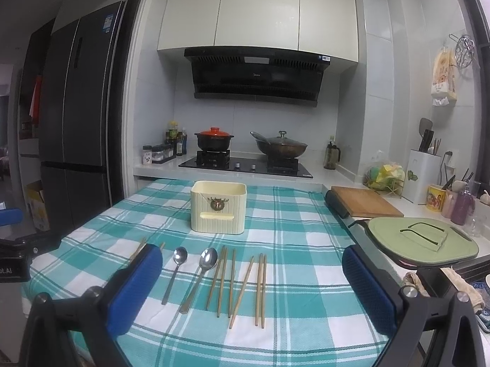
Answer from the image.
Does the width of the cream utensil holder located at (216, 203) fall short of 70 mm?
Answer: no
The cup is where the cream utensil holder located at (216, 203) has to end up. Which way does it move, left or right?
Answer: right
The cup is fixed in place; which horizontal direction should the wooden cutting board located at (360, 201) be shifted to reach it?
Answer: right
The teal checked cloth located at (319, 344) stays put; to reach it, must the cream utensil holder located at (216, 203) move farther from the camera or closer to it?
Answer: closer
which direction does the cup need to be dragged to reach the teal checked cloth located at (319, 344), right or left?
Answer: left
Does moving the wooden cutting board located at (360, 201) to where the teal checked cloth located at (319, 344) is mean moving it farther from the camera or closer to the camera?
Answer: closer
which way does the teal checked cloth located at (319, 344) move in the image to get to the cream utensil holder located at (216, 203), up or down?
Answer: up
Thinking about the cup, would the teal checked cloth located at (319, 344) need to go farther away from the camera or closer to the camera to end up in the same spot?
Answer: farther
